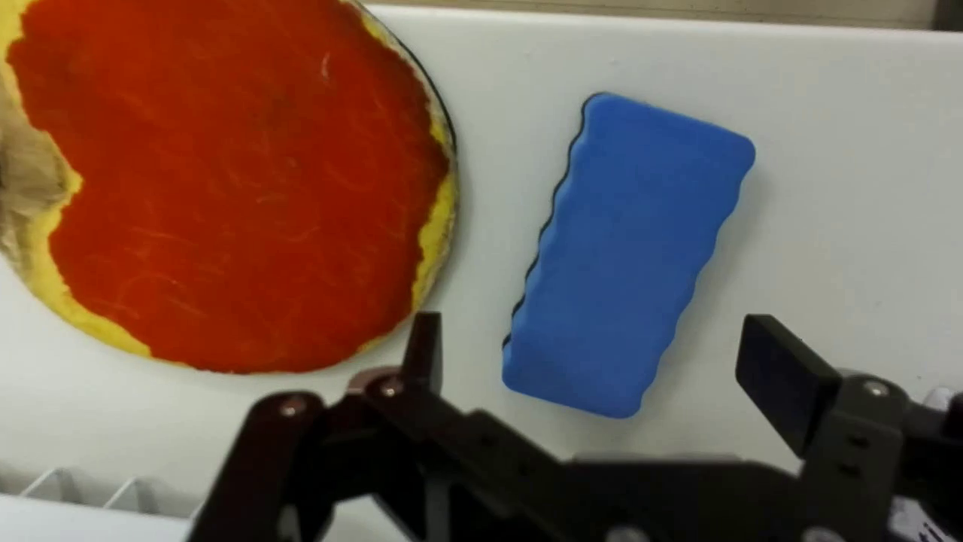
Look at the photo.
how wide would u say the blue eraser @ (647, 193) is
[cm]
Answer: 5.5
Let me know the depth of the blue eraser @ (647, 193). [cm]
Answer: 17.6
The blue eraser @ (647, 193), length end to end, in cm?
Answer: 11.1
